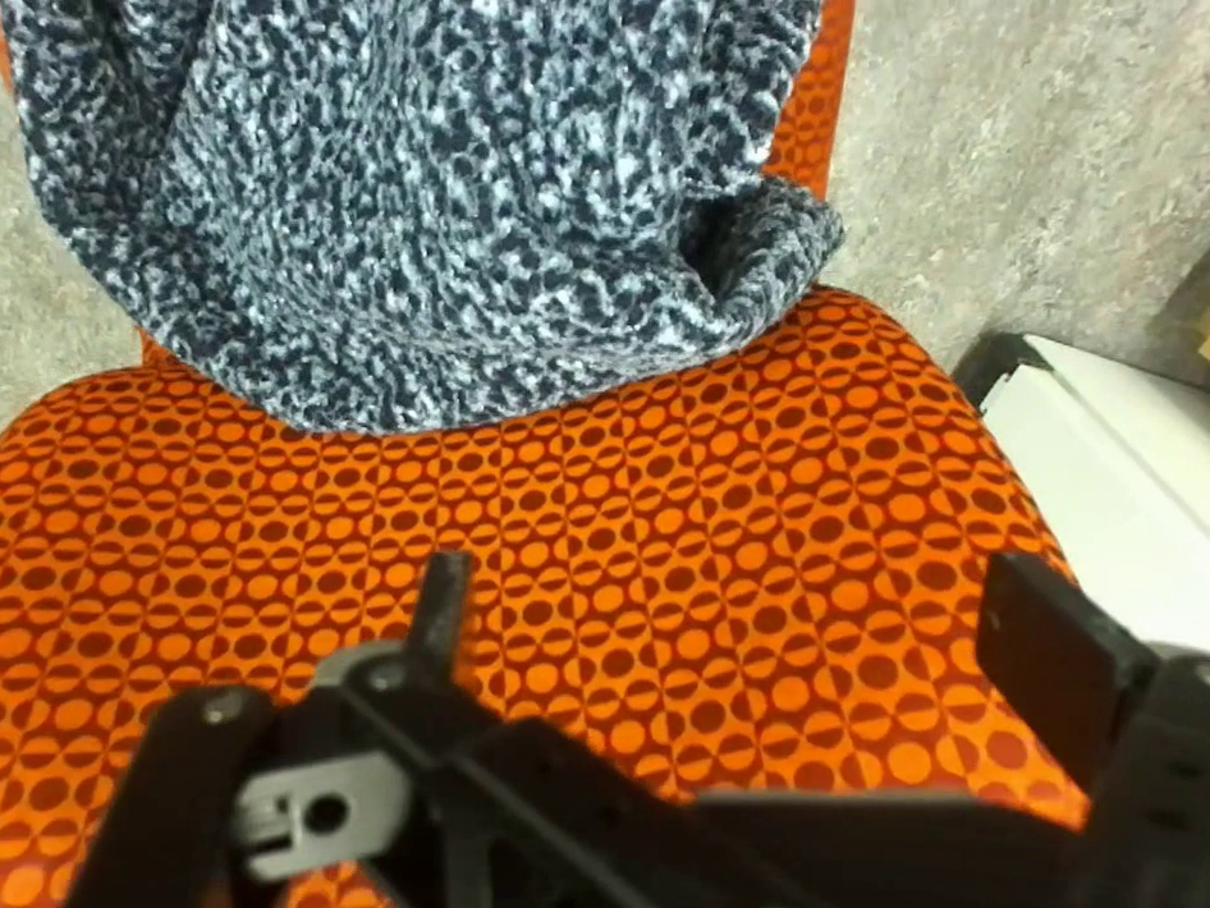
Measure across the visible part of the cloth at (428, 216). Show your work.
Physical span ≈ 38.9 cm
Edge pixels: (45, 216), (835, 216)
Apparent span = 835 - 45 = 790 px
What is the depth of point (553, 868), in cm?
8.2
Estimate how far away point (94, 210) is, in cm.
47.2
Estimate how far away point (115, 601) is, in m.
0.391
